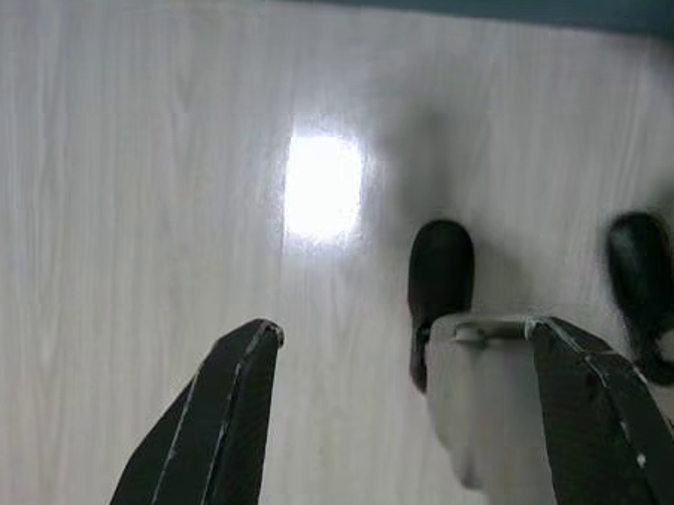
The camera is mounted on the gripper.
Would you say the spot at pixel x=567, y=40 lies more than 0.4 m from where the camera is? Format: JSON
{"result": true}
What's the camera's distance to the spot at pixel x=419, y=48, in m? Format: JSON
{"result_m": 0.629}
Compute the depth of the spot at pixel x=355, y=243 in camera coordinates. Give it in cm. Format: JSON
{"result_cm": 65.9}
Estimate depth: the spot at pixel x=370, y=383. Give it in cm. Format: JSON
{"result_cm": 68.3}
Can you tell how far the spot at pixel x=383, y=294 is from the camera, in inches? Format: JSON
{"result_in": 26.2}
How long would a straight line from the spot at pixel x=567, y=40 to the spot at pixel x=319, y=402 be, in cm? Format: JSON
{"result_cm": 46.9}
